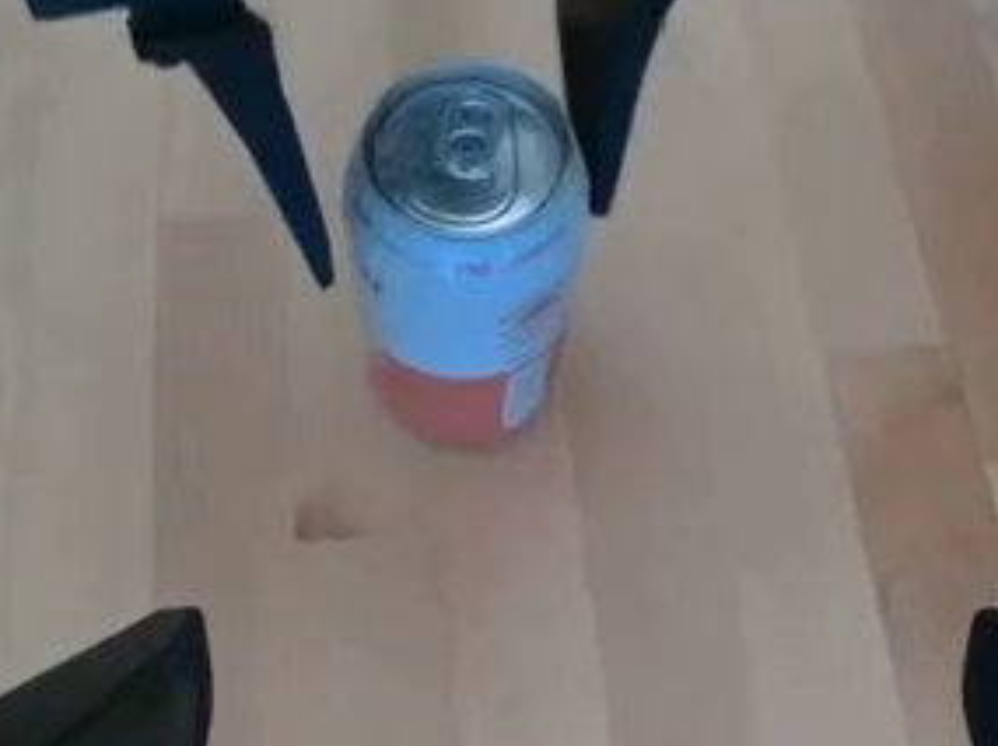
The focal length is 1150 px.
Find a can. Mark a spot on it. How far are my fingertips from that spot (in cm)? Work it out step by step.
Where the fingertips would meet: at (605, 682), depth: about 10.9 cm
Can: at (467, 169), depth: about 28.6 cm
Ahead = object depth - fingertip depth = 28.6 - 10.9 = 17.7 cm
Right of the fingertips: about -1.7 cm
Down from the fingertips: about -9.8 cm
Total distance = sqrt(ahead^2 + right^2 + down^2) = sqrt(17.7^2 + (-1.7)^2 + (-9.8)^2) = 20.3 cm
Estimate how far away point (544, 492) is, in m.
0.384
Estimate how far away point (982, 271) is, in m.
0.422
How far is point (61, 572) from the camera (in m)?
0.369
